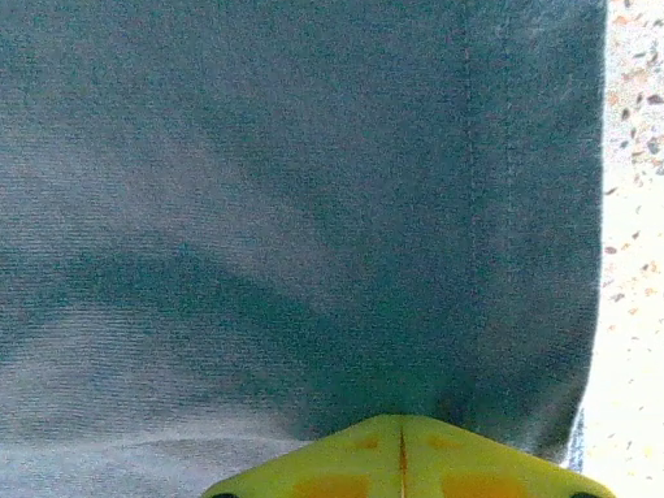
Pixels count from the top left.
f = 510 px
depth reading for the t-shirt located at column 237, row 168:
8.7 centimetres.
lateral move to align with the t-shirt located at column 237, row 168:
Left by 2.9 centimetres.
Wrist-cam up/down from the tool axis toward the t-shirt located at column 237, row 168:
Up.
